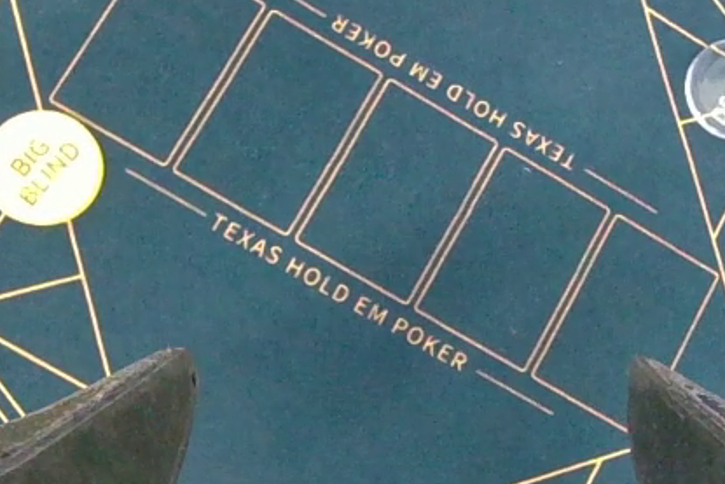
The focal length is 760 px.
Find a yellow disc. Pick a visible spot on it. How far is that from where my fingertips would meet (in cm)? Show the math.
Where the fingertips would meet: pixel (407, 373), depth ≈ 14.9 cm
Yellow disc: pixel (41, 165), depth ≈ 33.0 cm
Ahead = object depth − fingertip depth = 33.0 − 14.9 = 18.1 cm
Right of the fingertips ≈ -16.9 cm
Down from the fingertips ≈ -7.0 cm
Distance = √(ahead² + right² + down²) = √(18.1² + (-16.9)² + (-7.0)²) = 25.7 cm
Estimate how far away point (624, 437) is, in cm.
35.7
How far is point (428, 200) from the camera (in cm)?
35.4
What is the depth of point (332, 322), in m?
0.345
